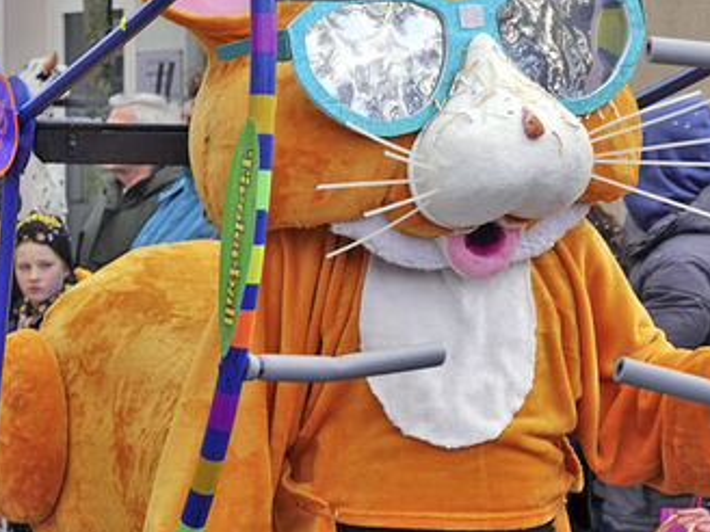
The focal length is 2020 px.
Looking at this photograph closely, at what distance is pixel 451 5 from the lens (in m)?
2.92

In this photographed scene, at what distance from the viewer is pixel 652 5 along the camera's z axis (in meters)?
11.5

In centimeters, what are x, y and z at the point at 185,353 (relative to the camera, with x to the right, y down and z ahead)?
(-28, 14, 334)

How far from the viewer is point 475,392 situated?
296cm

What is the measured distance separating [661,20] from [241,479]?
899 centimetres

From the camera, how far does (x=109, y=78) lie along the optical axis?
1216 cm

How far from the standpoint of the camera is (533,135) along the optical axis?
2.78 meters

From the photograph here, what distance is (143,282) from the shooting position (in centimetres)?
354

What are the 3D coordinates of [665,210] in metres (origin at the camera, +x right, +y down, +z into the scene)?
(0.83, -0.15, 5.40)

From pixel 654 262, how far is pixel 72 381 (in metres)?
2.15

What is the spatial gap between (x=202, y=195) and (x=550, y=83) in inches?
21.9

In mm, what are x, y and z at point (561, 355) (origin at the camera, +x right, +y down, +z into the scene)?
(315, 137, 3075)

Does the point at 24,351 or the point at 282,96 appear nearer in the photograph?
the point at 282,96

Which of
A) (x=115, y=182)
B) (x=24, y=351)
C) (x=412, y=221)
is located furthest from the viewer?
(x=115, y=182)

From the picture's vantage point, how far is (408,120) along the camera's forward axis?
2851 millimetres

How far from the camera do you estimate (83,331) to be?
11.5ft

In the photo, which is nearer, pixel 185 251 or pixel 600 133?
pixel 600 133

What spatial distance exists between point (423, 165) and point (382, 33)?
21 centimetres

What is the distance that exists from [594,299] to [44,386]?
37.6 inches

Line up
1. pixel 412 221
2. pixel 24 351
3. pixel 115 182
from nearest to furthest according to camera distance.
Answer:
pixel 412 221, pixel 24 351, pixel 115 182

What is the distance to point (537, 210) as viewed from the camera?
2856 mm

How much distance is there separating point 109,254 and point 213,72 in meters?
2.95

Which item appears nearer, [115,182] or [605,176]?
[605,176]
